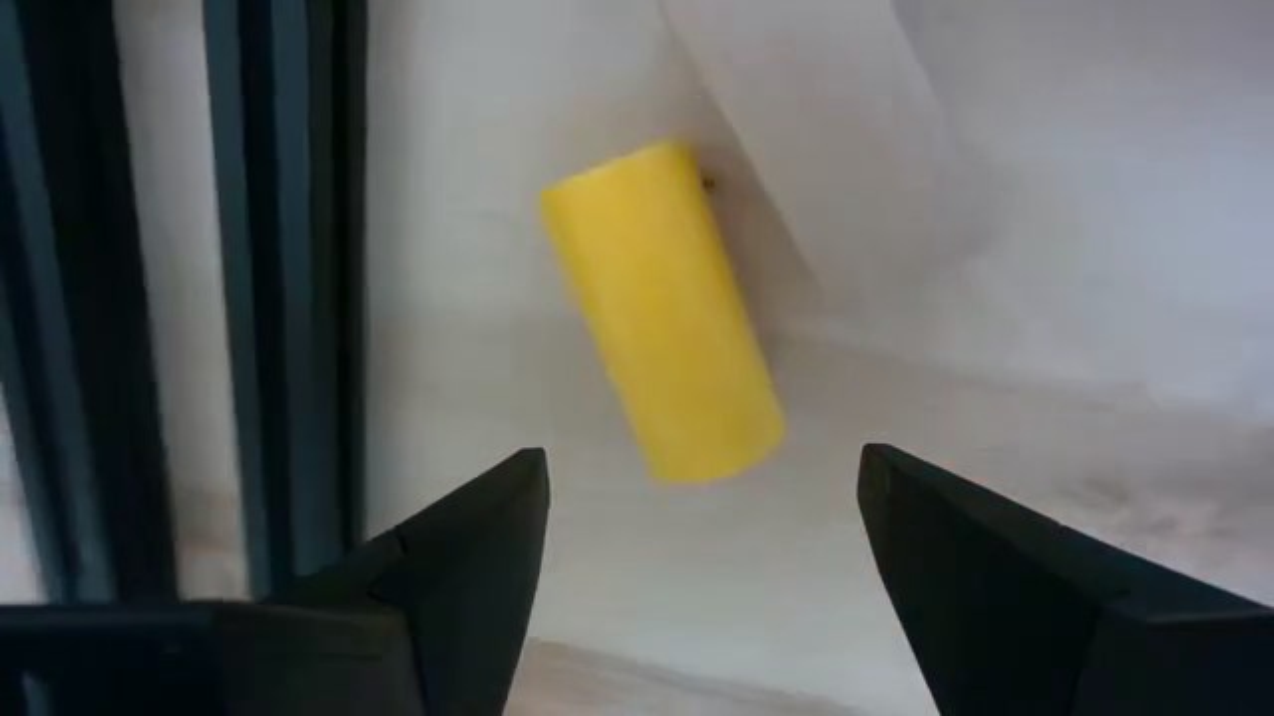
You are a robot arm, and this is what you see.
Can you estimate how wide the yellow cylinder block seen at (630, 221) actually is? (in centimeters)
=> 2.8
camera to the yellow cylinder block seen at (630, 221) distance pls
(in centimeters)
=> 11.4
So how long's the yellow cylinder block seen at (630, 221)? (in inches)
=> 2.4
